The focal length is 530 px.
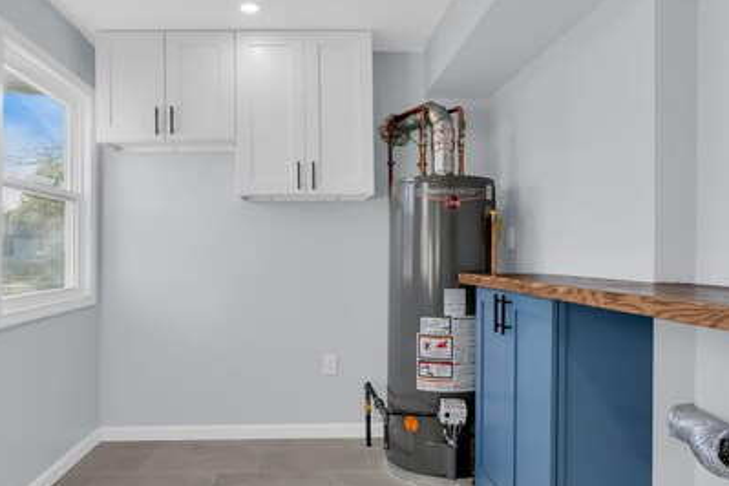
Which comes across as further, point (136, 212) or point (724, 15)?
point (136, 212)

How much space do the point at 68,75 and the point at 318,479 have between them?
98.7 inches

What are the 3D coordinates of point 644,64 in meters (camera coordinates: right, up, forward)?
(0.88, 0.57, 1.80)

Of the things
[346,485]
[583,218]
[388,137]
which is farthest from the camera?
[388,137]

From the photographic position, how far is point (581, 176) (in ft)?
7.33

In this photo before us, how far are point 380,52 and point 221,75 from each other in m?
1.02

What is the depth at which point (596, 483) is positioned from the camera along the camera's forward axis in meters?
1.81

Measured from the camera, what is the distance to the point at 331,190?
3058 mm

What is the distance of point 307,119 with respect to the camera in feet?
9.96

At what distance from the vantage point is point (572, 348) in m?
1.81

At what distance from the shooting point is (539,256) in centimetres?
266

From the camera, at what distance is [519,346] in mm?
2082

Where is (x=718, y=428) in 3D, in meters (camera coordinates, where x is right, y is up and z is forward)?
(0.94, -0.50, 1.53)

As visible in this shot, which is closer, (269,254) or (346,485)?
(346,485)

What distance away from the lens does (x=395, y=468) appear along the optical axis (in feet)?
9.13

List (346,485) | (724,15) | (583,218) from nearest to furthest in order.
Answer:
(724,15) < (583,218) < (346,485)

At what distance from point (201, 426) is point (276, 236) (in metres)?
1.27

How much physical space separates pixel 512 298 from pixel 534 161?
89 cm

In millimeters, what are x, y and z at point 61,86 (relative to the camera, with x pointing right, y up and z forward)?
(-1667, 857, 2768)

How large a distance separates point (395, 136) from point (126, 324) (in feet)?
6.59

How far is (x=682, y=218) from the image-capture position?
1.73m

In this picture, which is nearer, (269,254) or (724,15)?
(724,15)

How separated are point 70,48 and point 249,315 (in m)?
1.83
